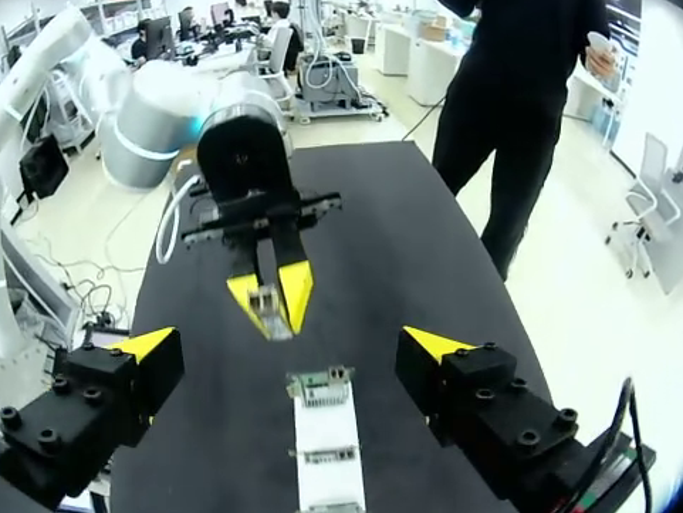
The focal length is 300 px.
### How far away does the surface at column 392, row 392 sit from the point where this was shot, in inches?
approx. 15.3 in

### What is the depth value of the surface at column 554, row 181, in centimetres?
approx. 203.9 cm

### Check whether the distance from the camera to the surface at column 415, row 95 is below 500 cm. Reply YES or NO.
YES

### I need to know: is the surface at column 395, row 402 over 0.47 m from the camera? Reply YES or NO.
NO

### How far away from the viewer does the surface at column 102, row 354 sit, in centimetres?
approx. 6.7 cm

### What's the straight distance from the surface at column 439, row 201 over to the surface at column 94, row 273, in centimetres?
approx. 188.1 cm

